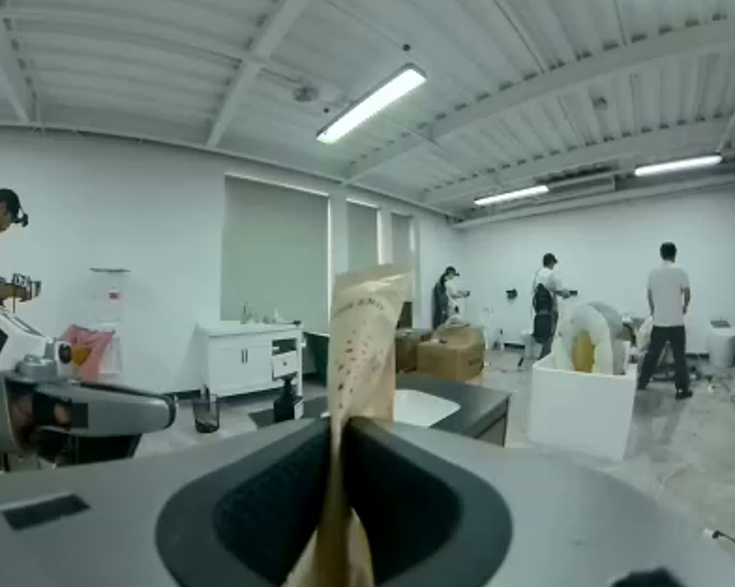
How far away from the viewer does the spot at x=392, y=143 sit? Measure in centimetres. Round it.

Estimated at 326 centimetres.

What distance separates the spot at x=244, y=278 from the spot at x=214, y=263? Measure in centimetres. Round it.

approx 42 centimetres

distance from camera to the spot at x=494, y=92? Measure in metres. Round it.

I'd estimate 2.23 metres.

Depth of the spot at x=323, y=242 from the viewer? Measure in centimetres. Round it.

Somewhere near 402 centimetres.

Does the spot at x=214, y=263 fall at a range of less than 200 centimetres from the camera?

no

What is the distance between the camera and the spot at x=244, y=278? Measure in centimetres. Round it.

That's 322 centimetres.

